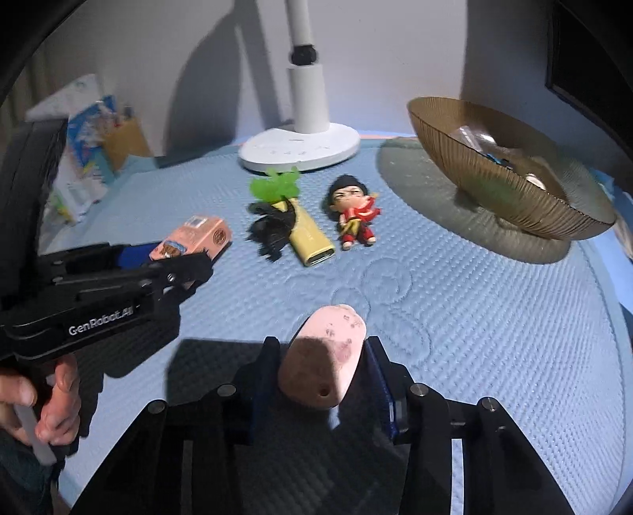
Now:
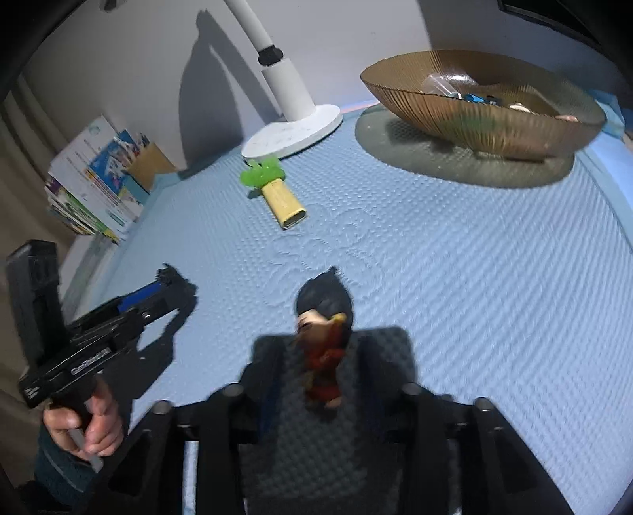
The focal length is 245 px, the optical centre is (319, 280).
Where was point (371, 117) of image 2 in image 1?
[394, 152]
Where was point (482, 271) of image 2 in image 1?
[512, 343]
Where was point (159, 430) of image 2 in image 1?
on the gripper
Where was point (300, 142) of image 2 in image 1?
[316, 160]
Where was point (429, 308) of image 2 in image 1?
[474, 379]
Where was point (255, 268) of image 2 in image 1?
[269, 310]
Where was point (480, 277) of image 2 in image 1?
[511, 349]
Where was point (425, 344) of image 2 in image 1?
hidden
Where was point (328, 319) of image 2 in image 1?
hidden
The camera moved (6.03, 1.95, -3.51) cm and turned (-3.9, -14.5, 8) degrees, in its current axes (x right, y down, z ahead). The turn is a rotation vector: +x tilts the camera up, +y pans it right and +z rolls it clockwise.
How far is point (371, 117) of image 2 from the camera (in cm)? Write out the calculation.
Same point in image 1: (394, 152)
Lens distortion: too large to triangulate
Depth by eye: about 25.6 cm
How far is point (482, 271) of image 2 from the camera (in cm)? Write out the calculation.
Same point in image 1: (512, 343)
Lens distortion: too large to triangulate
Depth by eye: about 11.9 cm
